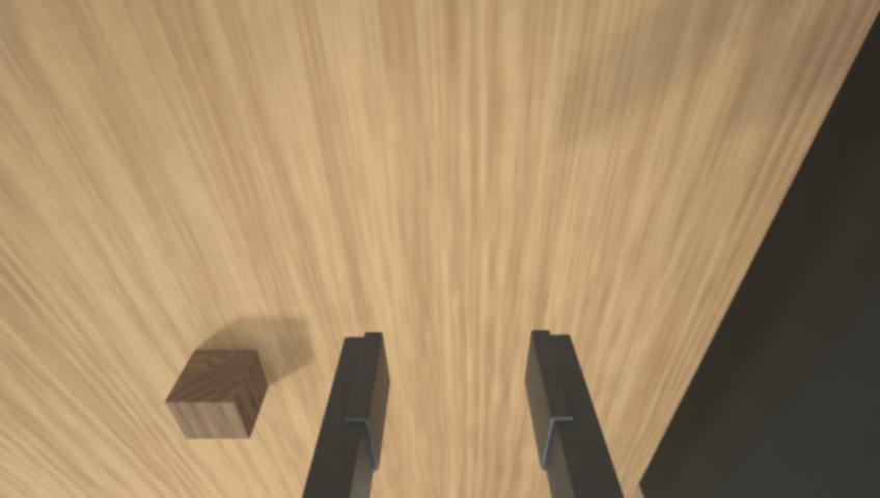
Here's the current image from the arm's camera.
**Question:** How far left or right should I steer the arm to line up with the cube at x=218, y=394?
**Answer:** 11.8 cm to the left

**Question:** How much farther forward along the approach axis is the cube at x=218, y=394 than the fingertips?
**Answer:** Around 3.5 cm

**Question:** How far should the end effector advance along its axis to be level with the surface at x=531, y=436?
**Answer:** Around 7.4 cm

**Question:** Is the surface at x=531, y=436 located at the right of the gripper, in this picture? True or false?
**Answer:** True

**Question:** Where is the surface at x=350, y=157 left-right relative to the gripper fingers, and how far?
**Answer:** 4.3 cm to the left

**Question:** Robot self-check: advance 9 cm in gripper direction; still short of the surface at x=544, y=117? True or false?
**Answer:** False

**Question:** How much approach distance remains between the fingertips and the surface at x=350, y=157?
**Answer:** Around 6.7 cm

